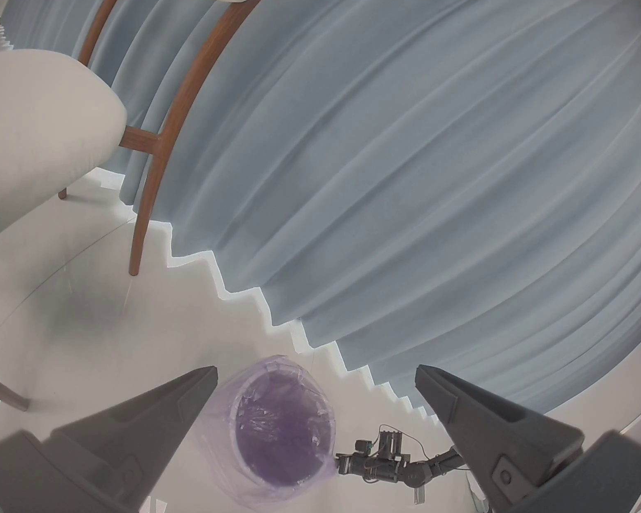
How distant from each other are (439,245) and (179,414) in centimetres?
58.8

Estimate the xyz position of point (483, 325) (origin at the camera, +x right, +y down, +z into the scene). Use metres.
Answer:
(0.612, 0.252, 0.657)

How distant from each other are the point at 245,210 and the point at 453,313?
70.7 centimetres

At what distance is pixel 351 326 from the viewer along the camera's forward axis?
650mm

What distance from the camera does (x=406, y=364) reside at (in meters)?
0.79

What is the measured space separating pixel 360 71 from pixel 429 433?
1685mm

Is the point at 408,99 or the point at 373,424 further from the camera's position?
the point at 373,424

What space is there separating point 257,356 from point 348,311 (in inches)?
12.34

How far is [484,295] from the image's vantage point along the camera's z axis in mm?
553

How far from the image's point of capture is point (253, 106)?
1.221ft

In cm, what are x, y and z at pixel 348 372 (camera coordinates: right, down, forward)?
(12.3, 49.3, 83.1)

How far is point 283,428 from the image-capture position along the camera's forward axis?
37.0 centimetres

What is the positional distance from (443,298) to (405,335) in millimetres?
177

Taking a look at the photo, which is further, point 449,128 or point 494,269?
point 494,269

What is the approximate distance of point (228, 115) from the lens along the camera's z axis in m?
0.43

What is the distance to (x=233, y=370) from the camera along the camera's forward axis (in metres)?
0.52

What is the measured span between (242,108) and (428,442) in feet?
5.62

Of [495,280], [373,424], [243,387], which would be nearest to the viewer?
[243,387]

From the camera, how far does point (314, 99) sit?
0.39 m

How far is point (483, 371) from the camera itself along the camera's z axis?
76.0 cm

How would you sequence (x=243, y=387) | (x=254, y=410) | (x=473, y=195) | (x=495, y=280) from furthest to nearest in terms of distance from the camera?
1. (x=495, y=280)
2. (x=473, y=195)
3. (x=254, y=410)
4. (x=243, y=387)

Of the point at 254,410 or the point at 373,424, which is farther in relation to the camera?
the point at 373,424

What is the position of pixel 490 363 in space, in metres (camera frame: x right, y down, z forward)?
(0.766, 0.466, 0.732)
